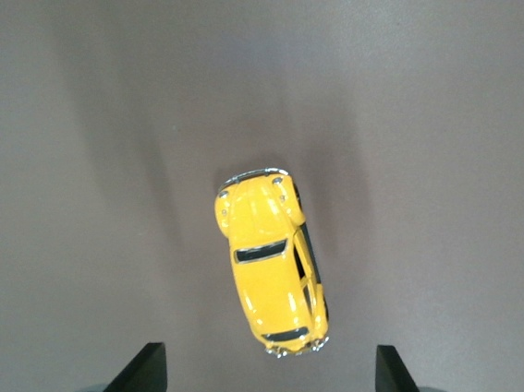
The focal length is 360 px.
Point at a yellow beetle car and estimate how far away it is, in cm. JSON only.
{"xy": [260, 216], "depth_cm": 18.8}
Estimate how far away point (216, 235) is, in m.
0.219
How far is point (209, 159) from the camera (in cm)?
21.0
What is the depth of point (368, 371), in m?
0.229
